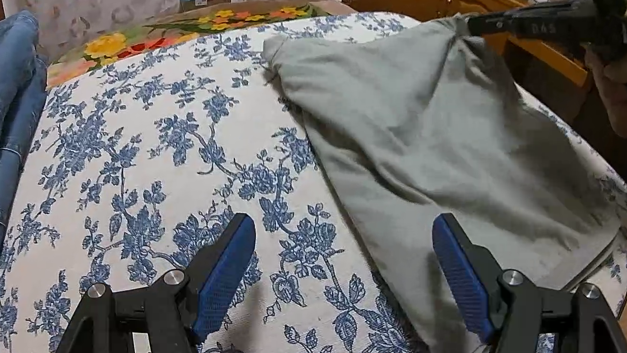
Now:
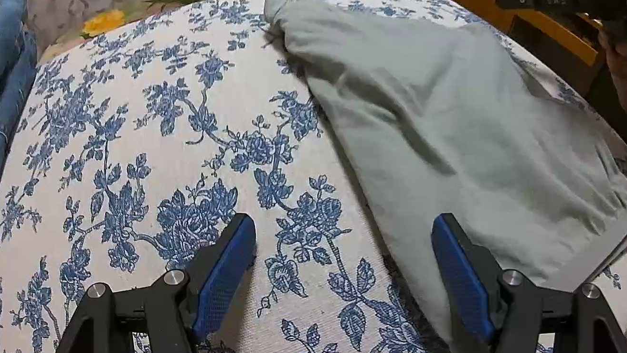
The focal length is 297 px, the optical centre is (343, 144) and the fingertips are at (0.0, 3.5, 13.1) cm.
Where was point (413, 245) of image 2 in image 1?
[399, 263]
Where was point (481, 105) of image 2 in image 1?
[464, 135]
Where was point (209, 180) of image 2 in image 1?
[220, 206]
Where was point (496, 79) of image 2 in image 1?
[478, 114]
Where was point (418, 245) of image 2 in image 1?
[403, 263]
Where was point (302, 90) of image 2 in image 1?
[300, 127]
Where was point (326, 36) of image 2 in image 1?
[320, 79]
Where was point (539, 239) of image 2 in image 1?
[512, 257]
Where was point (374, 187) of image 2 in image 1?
[362, 217]
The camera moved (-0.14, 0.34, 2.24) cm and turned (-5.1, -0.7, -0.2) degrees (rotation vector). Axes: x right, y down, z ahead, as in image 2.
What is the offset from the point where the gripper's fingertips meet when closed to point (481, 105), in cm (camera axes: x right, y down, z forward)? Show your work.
Same point in image 1: (464, 135)
Lens distortion: too large to triangulate
Depth by eye ≈ 17.8 cm
Right of the camera ≈ 9.1 cm
Down from the camera ≈ -2.6 cm
Offset = (right, down, depth) - fingertips = (9.1, -2.6, 17.8) - (0.0, 3.5, 13.1) = (9.1, -6.1, 4.7) cm
If I closed now, would that point be between the fingertips? no
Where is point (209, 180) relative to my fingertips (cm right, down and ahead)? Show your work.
Same point in image 1: (220, 206)
Lens distortion: small
Corrected for the turn = (220, 206) rotated by (5.1, 0.7, 0.2) degrees = (226, 178)
Disparity in x = 226 - 209 = 17 px
Pixels from centre = 226 - 343 = -117 px
Depth = (focal length · move right - pixels from centre · move ahead) / disparity = (297 · (-0.14) - (-117) · 2.24) / 17 = (-41.58 - (-262.08)) / 17 = 220.5 / 17 = 13.0 cm
Right of the camera ≈ -6.3 cm
Down from the camera ≈ 1.7 cm
Offset = (right, down, depth) - fingertips = (-6.3, 1.7, 13.0) - (0.0, 3.5, 13.1) = (-6.3, -1.8, -0.1) cm
If I closed now, would that point be between the fingertips? no
